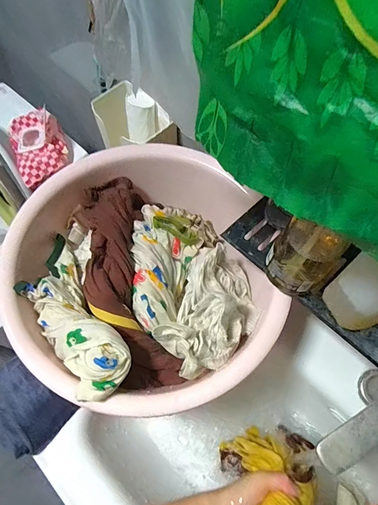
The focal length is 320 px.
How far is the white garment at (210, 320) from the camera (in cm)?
44.0
